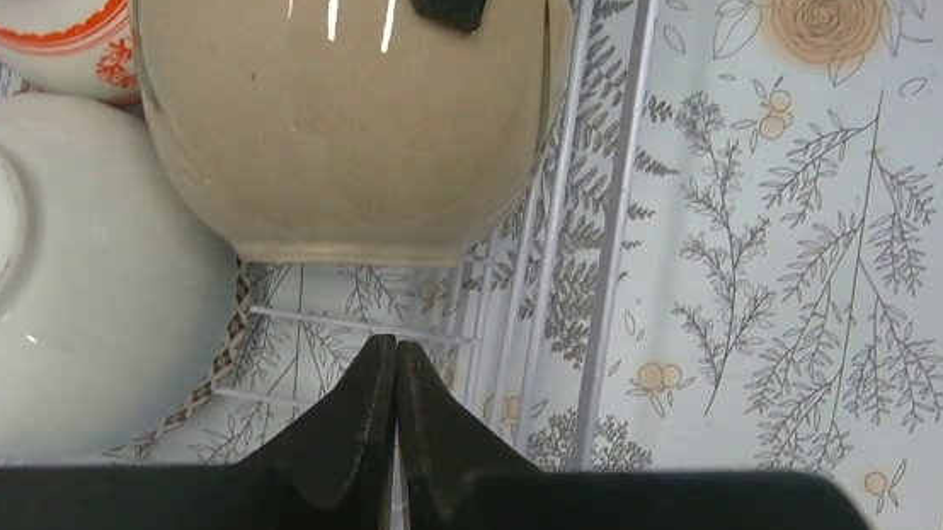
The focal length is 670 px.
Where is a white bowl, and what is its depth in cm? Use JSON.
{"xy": [53, 297], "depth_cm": 16.9}
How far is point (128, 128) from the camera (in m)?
0.198
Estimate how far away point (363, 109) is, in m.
0.131
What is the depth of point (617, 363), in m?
0.255
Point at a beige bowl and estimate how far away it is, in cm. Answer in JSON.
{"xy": [334, 126], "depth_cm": 13.2}
